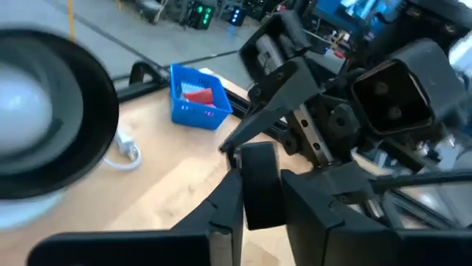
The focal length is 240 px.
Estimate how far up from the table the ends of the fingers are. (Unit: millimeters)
186 millimetres

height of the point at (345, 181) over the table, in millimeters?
174 millimetres

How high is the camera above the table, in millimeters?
254 millimetres

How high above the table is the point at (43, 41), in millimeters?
180 millimetres

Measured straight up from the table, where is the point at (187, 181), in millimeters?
0 millimetres

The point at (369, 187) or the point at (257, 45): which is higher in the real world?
The point at (257, 45)

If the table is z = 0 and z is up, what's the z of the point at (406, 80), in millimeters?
242 millimetres

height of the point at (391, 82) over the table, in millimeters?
237 millimetres

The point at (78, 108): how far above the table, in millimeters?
122 millimetres

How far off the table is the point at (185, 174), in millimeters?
0 millimetres

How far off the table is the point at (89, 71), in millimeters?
157 millimetres

